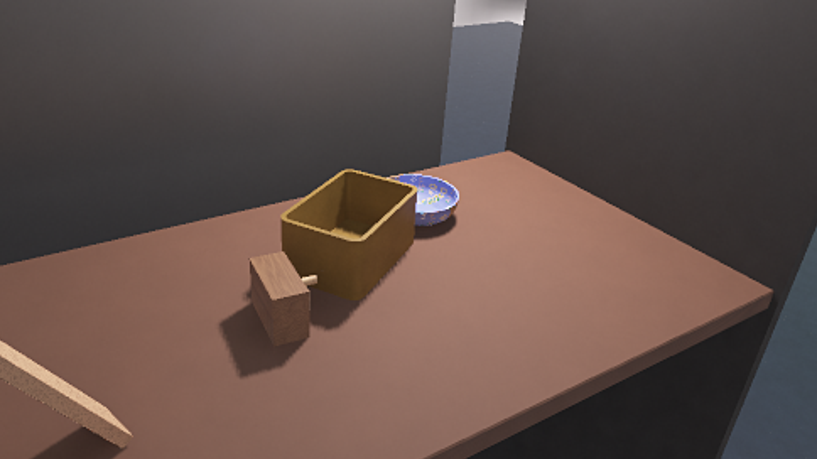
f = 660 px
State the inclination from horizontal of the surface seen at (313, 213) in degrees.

90

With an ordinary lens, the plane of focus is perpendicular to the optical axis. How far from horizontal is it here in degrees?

60

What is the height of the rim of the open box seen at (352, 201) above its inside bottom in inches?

3.2

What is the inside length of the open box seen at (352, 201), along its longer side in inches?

6.6

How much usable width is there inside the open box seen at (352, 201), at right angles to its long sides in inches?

4.3

